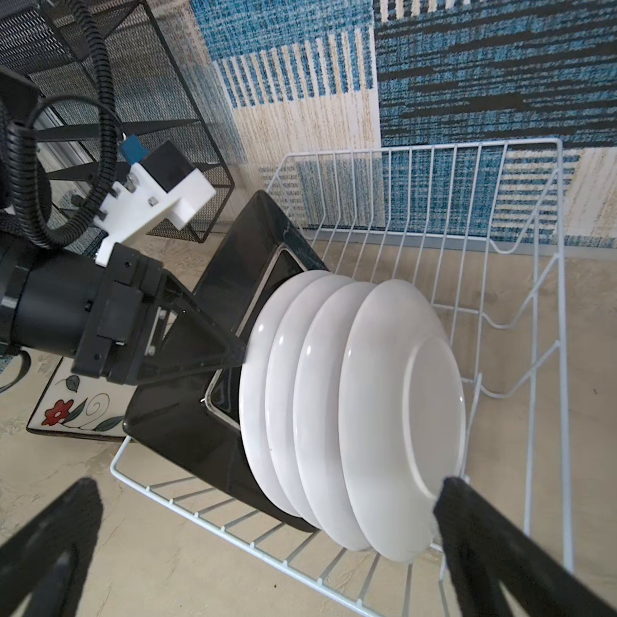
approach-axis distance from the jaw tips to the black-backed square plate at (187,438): 11 centimetres
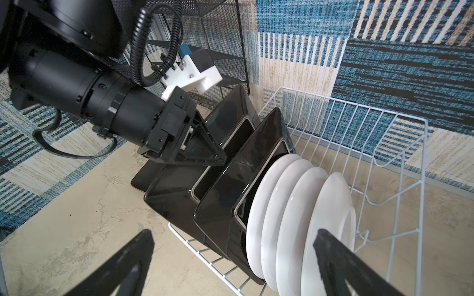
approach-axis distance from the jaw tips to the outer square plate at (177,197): 10 centimetres
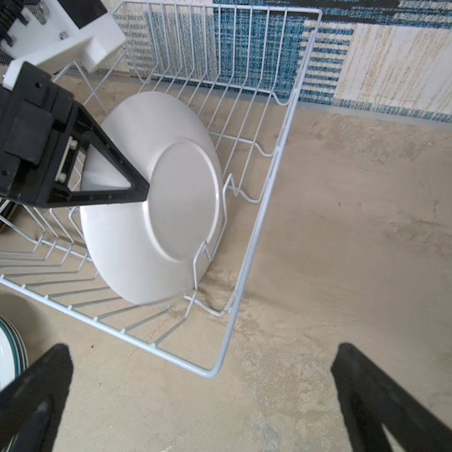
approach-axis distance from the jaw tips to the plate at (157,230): 14 centimetres
